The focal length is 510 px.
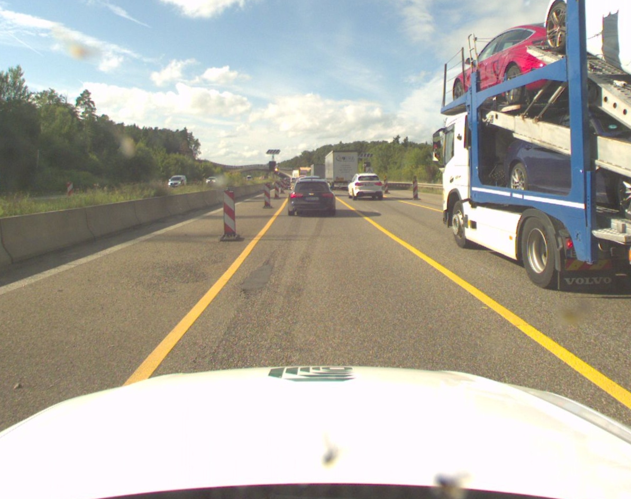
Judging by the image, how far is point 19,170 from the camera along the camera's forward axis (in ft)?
154

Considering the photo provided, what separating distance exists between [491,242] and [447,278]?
5.09 feet

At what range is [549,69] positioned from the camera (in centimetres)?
614

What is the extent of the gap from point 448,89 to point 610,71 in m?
5.60

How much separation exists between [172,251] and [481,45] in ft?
23.5

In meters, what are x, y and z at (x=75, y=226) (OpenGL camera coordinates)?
(-5.77, 0.57, -12.24)

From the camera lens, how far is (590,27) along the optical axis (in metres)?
5.20

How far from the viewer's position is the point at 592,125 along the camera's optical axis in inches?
212

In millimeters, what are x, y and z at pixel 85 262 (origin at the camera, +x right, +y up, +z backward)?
(-4249, -198, -9490)

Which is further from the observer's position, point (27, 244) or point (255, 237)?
point (255, 237)

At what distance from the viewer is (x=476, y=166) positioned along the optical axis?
9.19 m

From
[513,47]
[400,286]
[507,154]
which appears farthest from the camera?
[507,154]

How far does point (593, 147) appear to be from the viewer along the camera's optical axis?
5397mm

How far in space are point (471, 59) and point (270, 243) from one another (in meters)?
5.79

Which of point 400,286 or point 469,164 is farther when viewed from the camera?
point 469,164

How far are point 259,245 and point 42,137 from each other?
79191 mm

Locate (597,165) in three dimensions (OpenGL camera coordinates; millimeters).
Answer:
(2979, 886, -5429)

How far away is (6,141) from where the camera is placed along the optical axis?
4648 centimetres

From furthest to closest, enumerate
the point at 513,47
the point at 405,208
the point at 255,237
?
the point at 405,208 → the point at 255,237 → the point at 513,47

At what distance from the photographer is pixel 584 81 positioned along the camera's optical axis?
544 cm

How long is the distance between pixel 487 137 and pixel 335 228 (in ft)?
20.7

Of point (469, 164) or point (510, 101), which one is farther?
point (469, 164)

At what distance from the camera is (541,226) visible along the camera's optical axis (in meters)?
6.86
